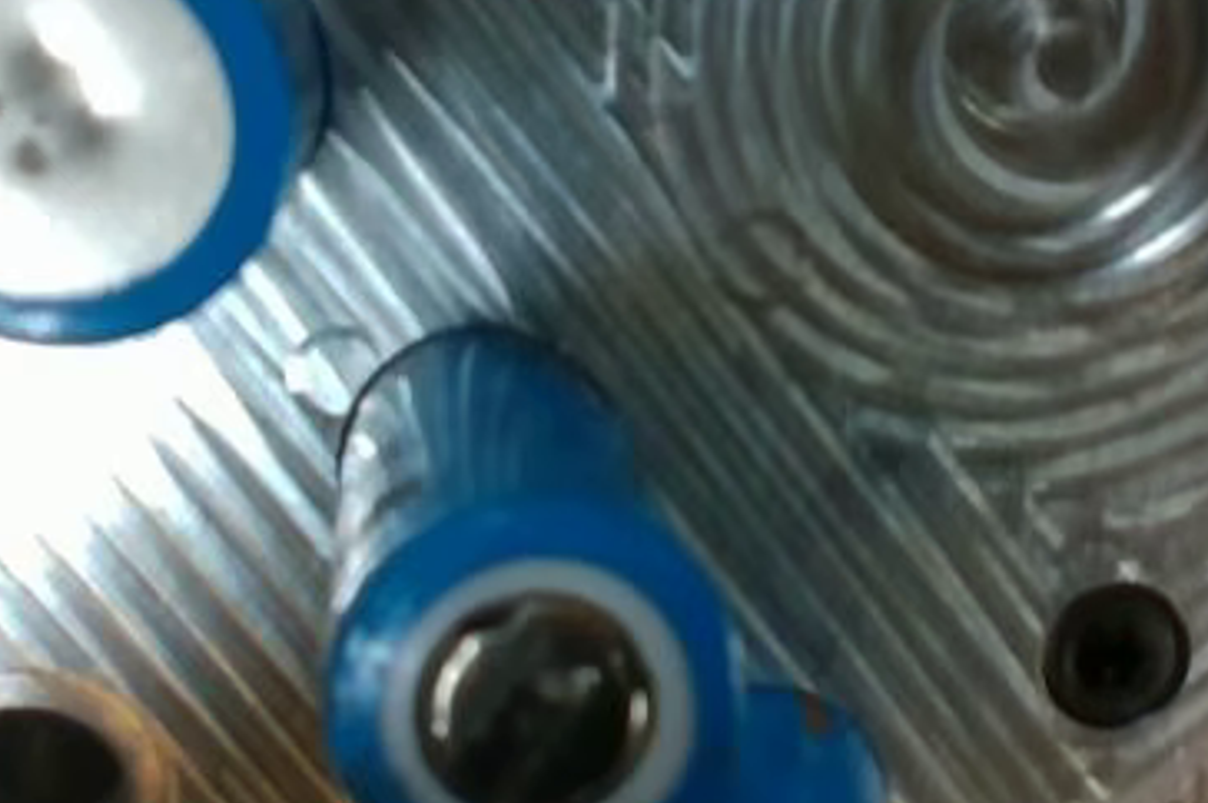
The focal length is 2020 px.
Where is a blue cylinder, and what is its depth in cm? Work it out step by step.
Location: (535, 648)
Edges: (335, 606), (729, 628)
Apparent span = √((729 - 335)² + (628 - 606)²) = 395 px
Actual span ≈ 1.7 cm
Depth = focal length × actual span / apparent span = 2020 × 1.7 / 395 = 8.7 cm
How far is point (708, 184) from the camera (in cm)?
13.0
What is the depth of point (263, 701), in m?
0.13
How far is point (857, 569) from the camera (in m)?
0.14
